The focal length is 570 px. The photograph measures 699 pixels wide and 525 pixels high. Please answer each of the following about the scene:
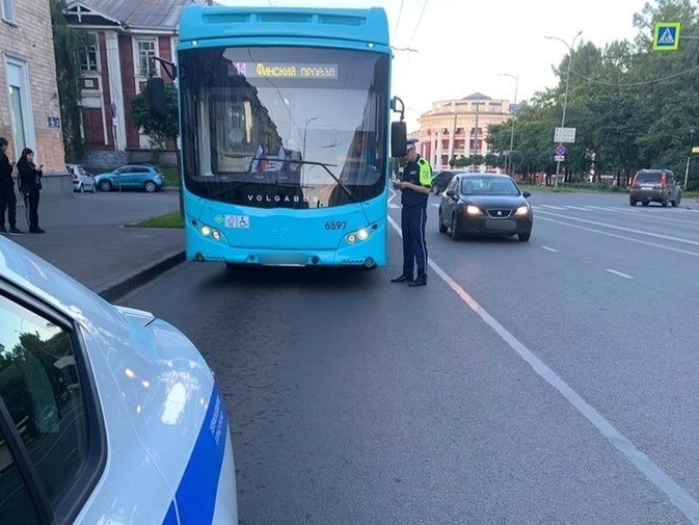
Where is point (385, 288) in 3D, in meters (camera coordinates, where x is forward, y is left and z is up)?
(8.41, -0.53, -0.38)

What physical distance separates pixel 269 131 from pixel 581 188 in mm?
58177

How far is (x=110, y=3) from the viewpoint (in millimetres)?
49460

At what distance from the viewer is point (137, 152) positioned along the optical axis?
45.2m

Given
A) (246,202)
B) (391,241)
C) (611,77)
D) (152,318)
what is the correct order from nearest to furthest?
(152,318), (246,202), (391,241), (611,77)

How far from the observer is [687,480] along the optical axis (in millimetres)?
3270

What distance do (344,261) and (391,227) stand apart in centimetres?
966

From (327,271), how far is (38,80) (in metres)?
19.0

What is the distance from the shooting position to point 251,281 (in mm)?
8790

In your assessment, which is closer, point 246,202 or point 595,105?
point 246,202

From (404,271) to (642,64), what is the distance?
7125 cm

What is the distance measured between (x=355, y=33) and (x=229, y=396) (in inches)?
204

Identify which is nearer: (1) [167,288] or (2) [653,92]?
(1) [167,288]

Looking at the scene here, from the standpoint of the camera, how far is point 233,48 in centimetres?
747

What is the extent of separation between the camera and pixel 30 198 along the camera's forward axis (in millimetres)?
12096

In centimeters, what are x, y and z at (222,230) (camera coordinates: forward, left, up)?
(757, 167, 42)

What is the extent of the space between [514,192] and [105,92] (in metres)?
39.1

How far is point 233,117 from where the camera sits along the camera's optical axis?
25.0 ft

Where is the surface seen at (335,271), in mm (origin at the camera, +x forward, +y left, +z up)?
(9741, 230, -160)

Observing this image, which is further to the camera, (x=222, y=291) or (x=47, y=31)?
(x=47, y=31)

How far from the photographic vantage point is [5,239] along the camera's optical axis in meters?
1.51

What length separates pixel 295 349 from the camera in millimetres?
5538

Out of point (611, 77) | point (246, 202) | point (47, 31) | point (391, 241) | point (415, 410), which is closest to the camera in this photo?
point (415, 410)
